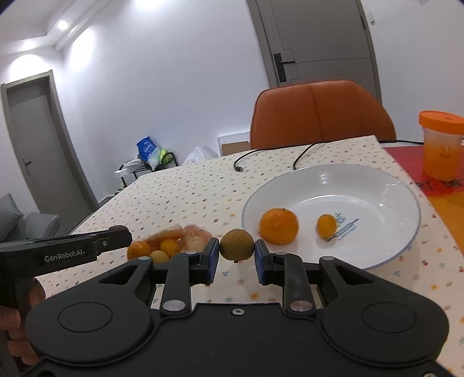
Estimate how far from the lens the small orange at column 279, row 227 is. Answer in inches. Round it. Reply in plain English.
The range from the camera to the small orange at column 279, row 227 is 8 inches.
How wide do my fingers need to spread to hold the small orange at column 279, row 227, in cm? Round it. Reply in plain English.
Edge to edge, the small orange at column 279, row 227 spans 4 centimetres.
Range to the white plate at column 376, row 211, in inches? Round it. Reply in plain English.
The distance between the lens and the white plate at column 376, row 211 is 9 inches.
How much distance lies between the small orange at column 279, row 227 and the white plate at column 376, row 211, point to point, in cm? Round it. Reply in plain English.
A straight line from the small orange at column 279, row 227 to the white plate at column 376, row 211 would be 13 centimetres long.
